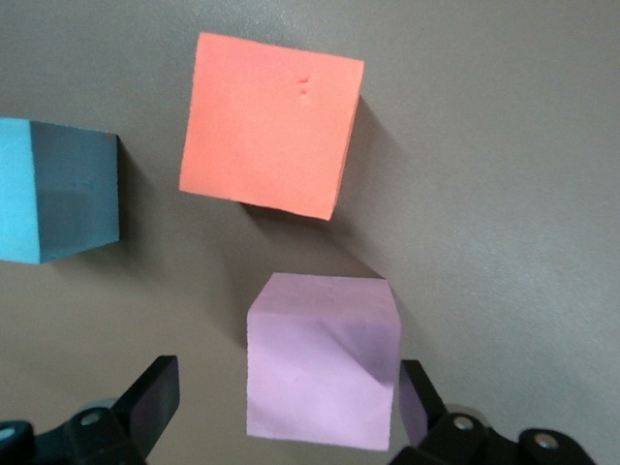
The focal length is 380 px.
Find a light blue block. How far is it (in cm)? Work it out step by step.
Position in the image: (53, 194)
Endpoints: (60, 125), (60, 258)
Size in pixels = 258 − 125 = 133 px
Real size ≈ 6.1 cm
Distance = focal length × real size ÷ size in pixels = 380 × 6.1 ÷ 133 = 17.4 cm
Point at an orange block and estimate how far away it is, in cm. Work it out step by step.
Position in the image: (271, 136)
Endpoints: (190, 111), (349, 141)
Size in pixels = √((349 − 190)² + (141 − 111)²) = 162 px
Real size ≈ 6.2 cm
Distance = focal length × real size ÷ size in pixels = 380 × 6.2 ÷ 162 = 14.5 cm
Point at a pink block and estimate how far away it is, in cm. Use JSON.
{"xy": [323, 373], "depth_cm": 15.6}
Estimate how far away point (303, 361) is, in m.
0.156
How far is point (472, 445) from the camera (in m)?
0.096
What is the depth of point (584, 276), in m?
0.194
